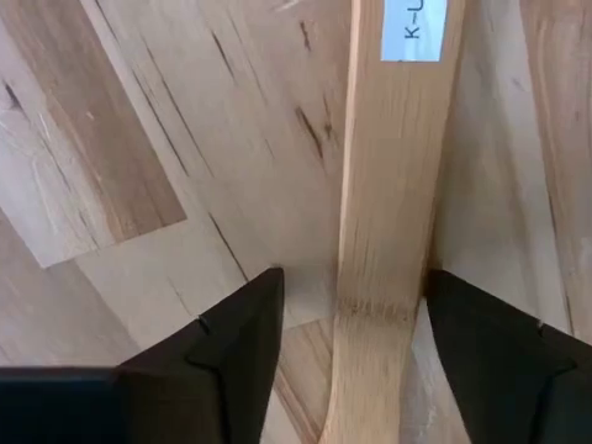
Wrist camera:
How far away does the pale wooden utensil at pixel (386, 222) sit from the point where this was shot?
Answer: 9.1 centimeters, roughly.
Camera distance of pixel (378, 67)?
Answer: Pixel (378, 67) sits about 7.8 centimeters away.
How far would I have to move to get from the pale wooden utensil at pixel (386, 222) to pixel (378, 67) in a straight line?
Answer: Roughly 3.4 centimeters.
